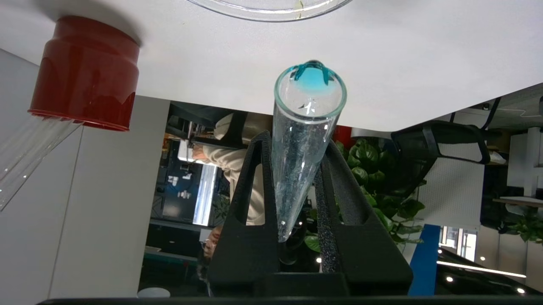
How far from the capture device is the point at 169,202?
368.3cm

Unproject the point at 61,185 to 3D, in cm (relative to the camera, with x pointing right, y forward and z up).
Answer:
(-39.5, 51.5, -6.7)

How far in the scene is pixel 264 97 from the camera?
415mm

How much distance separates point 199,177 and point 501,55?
3584mm

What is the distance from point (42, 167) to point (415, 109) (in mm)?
598

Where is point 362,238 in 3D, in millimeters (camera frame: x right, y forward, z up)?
(26, 77, -25)

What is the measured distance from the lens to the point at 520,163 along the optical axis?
264.7 centimetres

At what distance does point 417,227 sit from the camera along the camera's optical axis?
216.1 centimetres

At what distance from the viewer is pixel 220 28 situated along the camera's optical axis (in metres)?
0.223

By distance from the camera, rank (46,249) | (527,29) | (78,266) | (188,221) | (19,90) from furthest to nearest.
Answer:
(188,221) → (78,266) → (46,249) → (19,90) → (527,29)

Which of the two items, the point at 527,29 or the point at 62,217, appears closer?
the point at 527,29

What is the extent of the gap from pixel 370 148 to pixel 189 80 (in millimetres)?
2028

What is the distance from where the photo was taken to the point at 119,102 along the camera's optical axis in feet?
0.829

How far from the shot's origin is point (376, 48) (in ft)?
0.703

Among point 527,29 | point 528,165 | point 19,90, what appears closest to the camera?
point 527,29

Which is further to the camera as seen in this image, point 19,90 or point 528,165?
point 528,165

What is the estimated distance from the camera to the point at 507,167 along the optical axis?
2.781 meters

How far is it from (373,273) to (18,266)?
603 mm

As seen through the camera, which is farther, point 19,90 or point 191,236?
point 191,236

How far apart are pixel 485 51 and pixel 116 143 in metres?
0.721

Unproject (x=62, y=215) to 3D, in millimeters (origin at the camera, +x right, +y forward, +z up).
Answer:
(-402, 528, -128)

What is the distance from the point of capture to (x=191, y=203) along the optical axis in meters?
3.634

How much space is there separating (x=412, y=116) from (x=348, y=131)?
2165 millimetres
